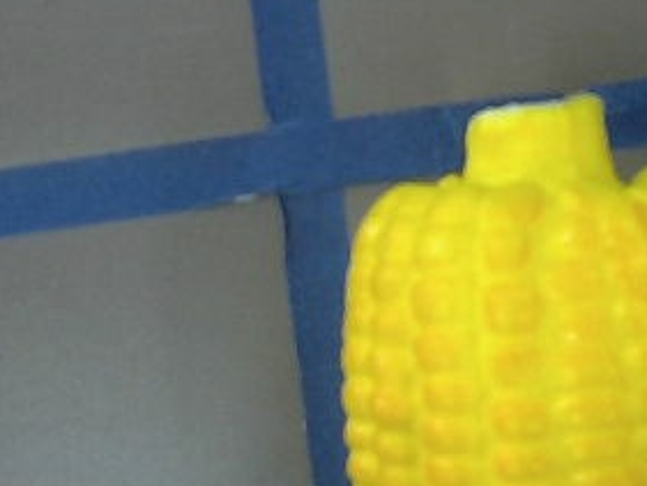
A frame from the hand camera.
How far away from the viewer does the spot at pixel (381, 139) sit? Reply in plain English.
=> I'd estimate 6.2 in.
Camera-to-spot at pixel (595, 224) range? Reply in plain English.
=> 4.5 in, roughly.
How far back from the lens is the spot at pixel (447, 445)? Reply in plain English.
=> Somewhere near 4.6 in.
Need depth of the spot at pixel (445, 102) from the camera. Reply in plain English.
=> That's 6.2 in.
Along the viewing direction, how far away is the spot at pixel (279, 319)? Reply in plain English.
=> Looks like 6.4 in.
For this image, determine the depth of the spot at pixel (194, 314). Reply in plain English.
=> Maybe 6.5 in.
